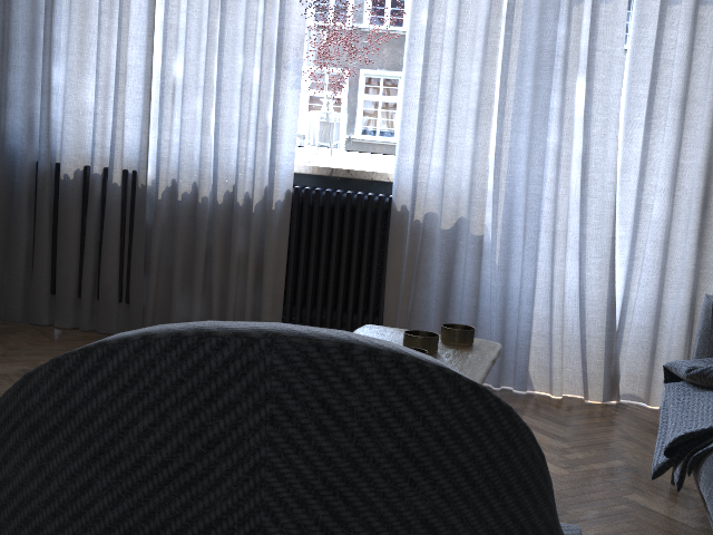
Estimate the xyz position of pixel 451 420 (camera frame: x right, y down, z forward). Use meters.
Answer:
(0.07, 0.11, 0.68)

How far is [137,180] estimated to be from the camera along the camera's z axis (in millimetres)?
4396

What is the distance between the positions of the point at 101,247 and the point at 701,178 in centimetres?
259

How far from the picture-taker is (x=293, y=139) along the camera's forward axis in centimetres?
423

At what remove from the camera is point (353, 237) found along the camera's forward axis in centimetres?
421

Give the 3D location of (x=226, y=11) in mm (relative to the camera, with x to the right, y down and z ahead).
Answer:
(-539, -1063, 4173)

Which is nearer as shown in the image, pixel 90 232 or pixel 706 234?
pixel 706 234

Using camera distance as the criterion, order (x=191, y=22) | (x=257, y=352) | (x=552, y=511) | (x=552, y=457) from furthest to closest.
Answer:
(x=191, y=22) → (x=552, y=457) → (x=552, y=511) → (x=257, y=352)

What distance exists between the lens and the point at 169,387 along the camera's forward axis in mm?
637

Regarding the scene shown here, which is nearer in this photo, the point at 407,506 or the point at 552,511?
the point at 407,506

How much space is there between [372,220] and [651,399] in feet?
4.50

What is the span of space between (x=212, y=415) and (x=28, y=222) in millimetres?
4150

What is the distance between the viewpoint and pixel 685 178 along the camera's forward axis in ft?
12.6

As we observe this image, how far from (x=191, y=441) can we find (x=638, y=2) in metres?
3.60

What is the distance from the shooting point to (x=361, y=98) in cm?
452

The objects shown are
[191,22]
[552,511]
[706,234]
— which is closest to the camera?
[552,511]

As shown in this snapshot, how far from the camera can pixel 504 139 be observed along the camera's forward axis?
396 centimetres

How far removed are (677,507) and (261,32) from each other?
2551 millimetres

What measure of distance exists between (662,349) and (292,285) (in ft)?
5.16

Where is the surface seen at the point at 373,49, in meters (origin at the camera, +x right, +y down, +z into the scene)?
(0.08, -0.95, 4.33)

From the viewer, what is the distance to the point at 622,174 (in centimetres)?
391

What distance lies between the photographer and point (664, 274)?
3885 millimetres

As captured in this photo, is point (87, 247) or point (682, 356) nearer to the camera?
point (682, 356)
